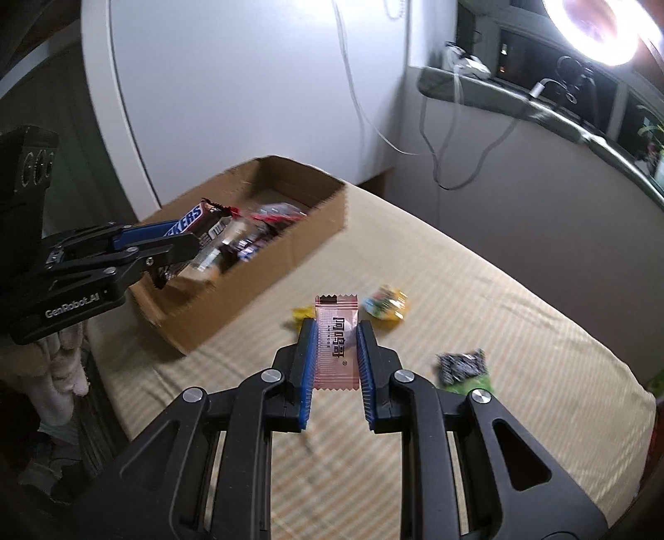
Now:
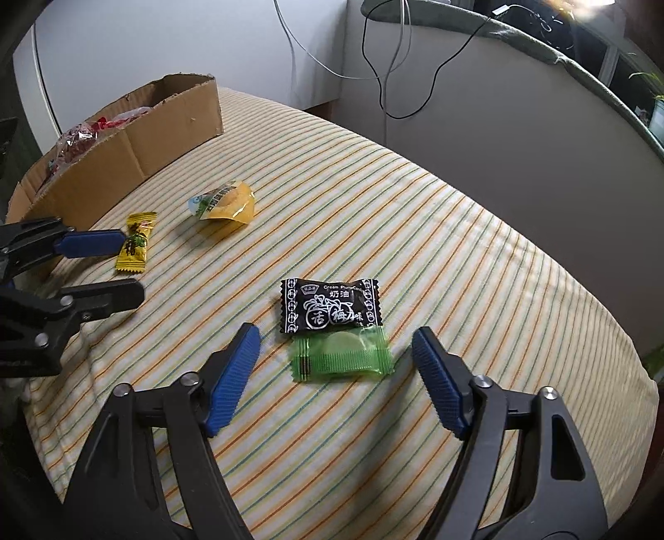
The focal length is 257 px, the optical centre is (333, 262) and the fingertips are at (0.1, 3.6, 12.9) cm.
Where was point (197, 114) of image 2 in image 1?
[334, 216]
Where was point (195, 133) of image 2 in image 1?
[329, 230]
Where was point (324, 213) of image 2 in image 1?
[447, 310]
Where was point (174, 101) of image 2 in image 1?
[324, 209]
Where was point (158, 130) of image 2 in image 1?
[310, 231]
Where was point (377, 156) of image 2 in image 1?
[466, 260]
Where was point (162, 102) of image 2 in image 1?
[318, 210]
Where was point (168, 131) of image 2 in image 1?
[315, 232]
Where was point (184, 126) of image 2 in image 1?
[324, 226]
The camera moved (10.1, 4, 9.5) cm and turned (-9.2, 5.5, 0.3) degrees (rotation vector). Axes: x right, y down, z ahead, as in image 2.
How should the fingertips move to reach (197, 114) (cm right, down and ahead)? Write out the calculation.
In image 1: (334, 216)
Lens distortion: too large to triangulate
Depth ≈ 18.8 cm
Right of the camera ≈ -12.9 cm
Down from the camera ≈ -14.0 cm
Offset = (right, down, depth) − fingertips = (-12.9, -14.0, 18.8) − (0.1, 3.6, 12.9) = (-13.0, -17.6, 5.9) cm
Is that point where the fingertips would close? no
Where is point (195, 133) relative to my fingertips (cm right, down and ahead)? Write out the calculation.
In image 1: (329, 230)
Lens distortion: too large to triangulate
Depth ≈ 20.1 cm
Right of the camera ≈ -13.5 cm
Down from the camera ≈ -12.7 cm
Offset = (right, down, depth) − fingertips = (-13.5, -12.7, 20.1) − (0.1, 3.6, 12.9) = (-13.6, -16.3, 7.2) cm
Is that point where the fingertips would close? no
